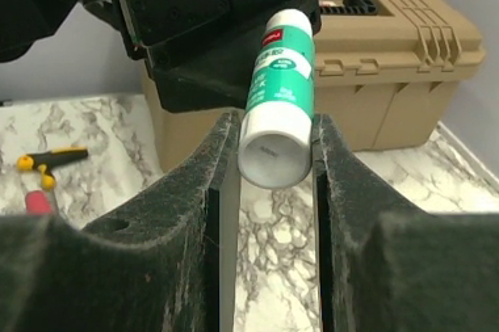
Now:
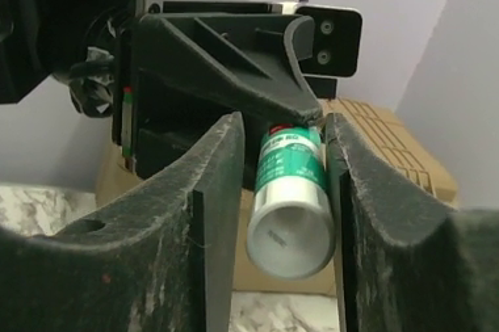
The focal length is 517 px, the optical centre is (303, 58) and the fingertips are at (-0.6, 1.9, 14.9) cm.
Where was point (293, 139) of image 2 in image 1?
[278, 54]
